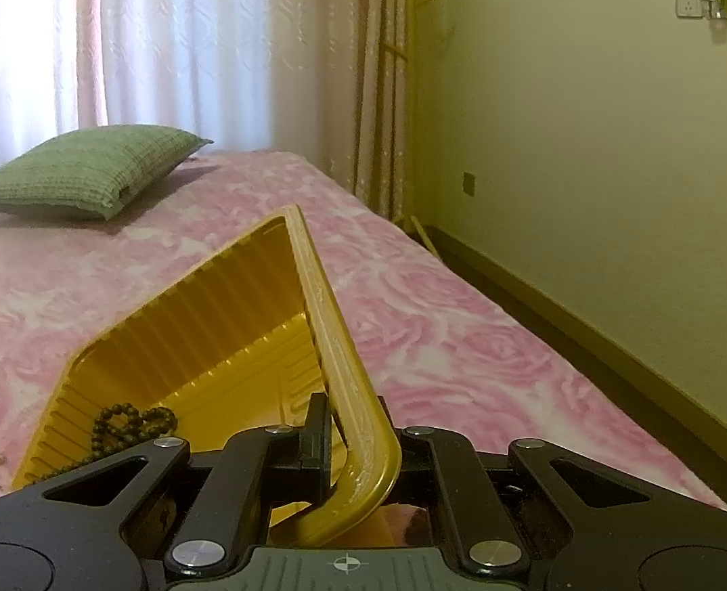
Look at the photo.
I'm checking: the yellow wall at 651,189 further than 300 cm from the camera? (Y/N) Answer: N
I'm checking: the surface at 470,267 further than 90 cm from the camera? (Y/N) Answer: Y
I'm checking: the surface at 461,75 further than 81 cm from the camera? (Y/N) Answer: Y
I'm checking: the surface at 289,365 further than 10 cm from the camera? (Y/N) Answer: Y
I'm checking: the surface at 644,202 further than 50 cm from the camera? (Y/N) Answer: Y
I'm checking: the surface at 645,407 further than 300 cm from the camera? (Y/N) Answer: N
